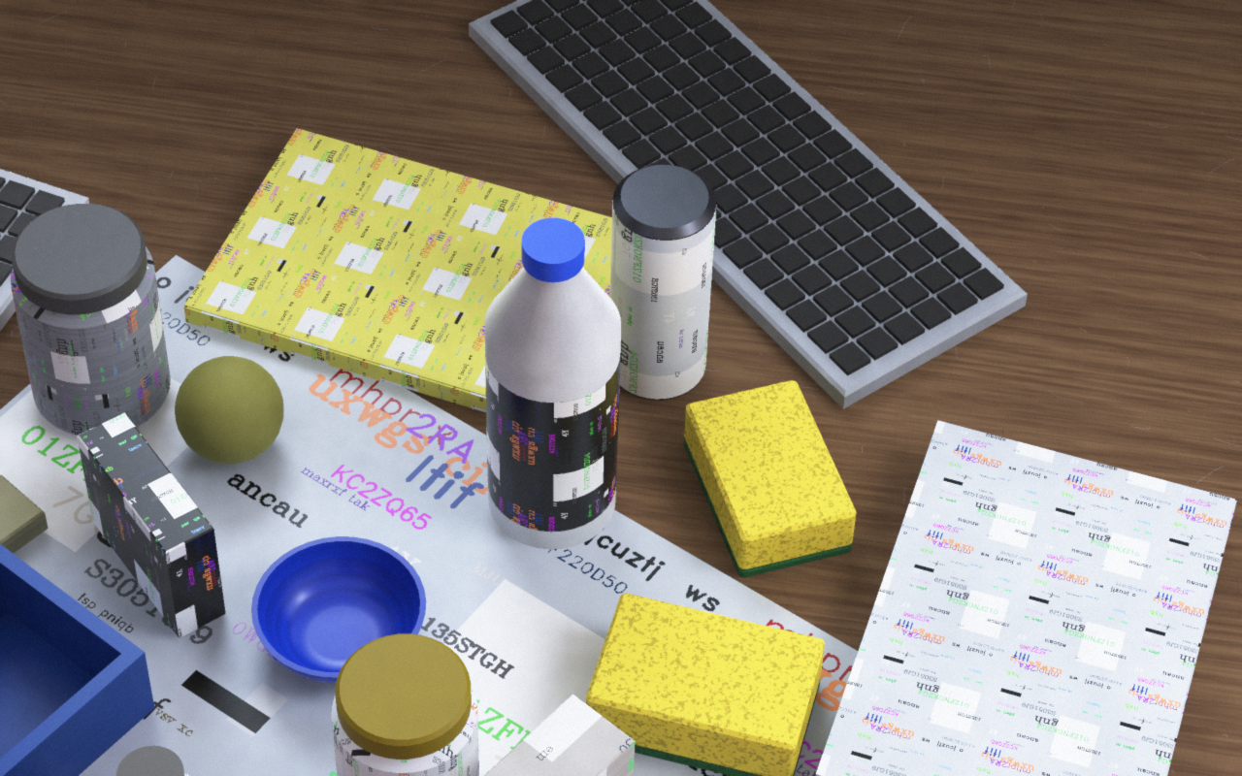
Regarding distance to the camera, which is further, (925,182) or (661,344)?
(925,182)

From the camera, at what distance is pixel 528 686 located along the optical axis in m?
1.467

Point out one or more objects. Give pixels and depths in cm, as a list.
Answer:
- box (152, 525): 143.7 cm
- book (377, 265): 163.1 cm

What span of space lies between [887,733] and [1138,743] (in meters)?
0.120

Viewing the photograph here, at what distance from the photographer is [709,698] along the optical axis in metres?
1.419

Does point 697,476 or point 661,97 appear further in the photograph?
point 661,97

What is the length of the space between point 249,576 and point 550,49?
40.7 cm

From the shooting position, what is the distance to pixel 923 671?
4.710ft

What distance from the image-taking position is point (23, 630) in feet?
4.851

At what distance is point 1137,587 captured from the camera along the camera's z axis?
1472 millimetres

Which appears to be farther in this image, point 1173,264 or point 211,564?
point 1173,264

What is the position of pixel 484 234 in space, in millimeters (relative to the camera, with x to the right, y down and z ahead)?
(-76, -86, 1648)

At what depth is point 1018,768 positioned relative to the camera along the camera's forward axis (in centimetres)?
140.0

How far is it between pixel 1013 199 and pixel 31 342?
565mm

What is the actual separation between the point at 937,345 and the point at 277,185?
383mm

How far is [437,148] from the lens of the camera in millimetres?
1711

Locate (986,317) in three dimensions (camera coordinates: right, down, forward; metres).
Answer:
(0.201, -0.039, 1.619)

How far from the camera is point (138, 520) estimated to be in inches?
56.81
